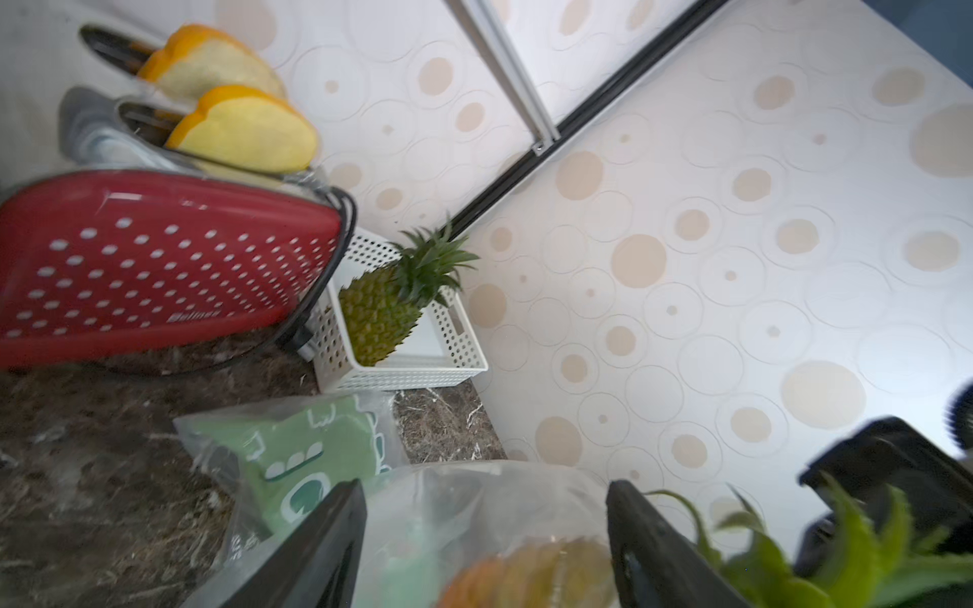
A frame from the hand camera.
gripper has to go right for the yellow slider at (x=245, y=129)?
[a] Yes [b] No
b
Given the wrist camera frame, should the end effector be moved up or down to point directly at the yellow slider at (x=245, y=129)?
[a] down [b] up
b
Would moving the gripper 38 cm in its pointing direction leave it still before the yellow slider at (x=245, y=129)?
[a] No [b] Yes
a
